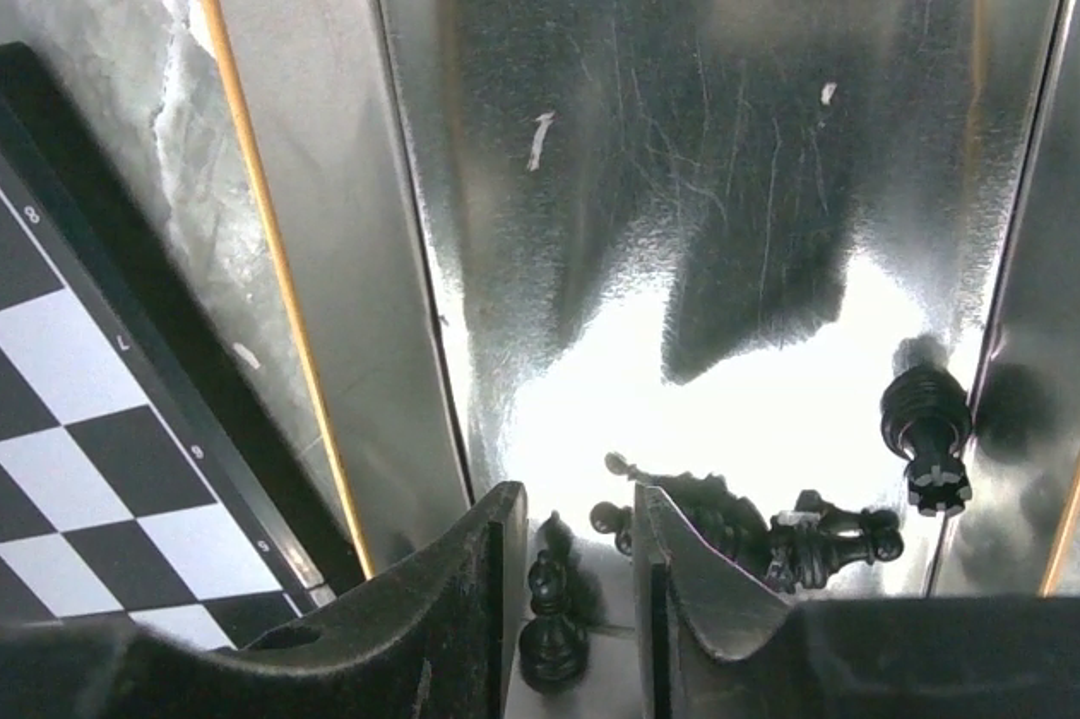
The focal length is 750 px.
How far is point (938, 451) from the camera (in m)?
0.14
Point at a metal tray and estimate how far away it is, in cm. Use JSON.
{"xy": [640, 214], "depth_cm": 14.6}
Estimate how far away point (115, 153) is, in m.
0.17
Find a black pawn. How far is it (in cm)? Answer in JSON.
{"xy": [555, 637], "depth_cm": 19.8}
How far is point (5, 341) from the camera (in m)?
0.18
